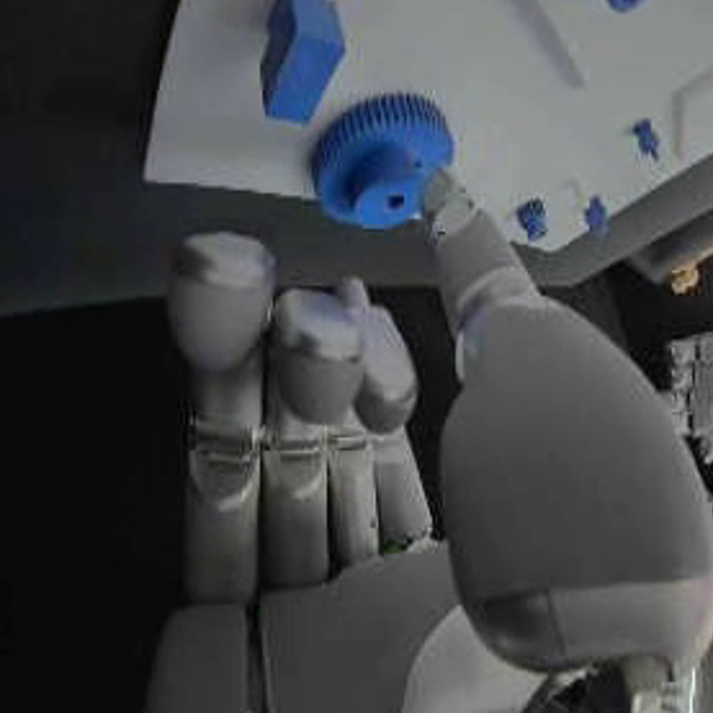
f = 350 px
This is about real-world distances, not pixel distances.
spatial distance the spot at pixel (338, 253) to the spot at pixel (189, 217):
10.1 centimetres.
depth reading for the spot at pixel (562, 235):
30.0 centimetres.
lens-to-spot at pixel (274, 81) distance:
6.9 centimetres.
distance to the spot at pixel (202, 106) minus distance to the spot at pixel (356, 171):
-3.0 centimetres.
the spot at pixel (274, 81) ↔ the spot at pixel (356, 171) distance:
6.0 centimetres.
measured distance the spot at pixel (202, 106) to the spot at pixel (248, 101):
1.5 centimetres.
